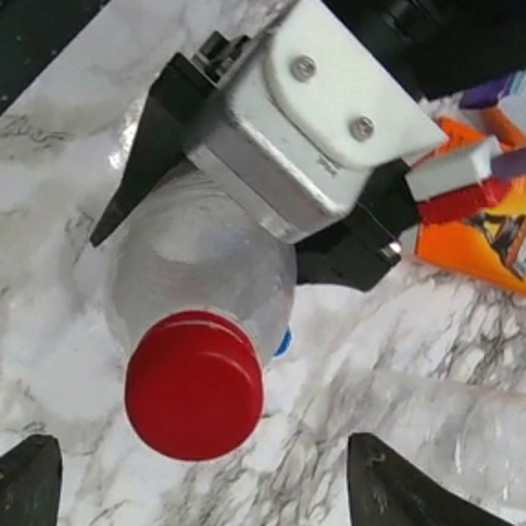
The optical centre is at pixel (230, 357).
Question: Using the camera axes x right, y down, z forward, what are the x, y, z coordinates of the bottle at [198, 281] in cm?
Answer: -0.9, -2.1, 20.0

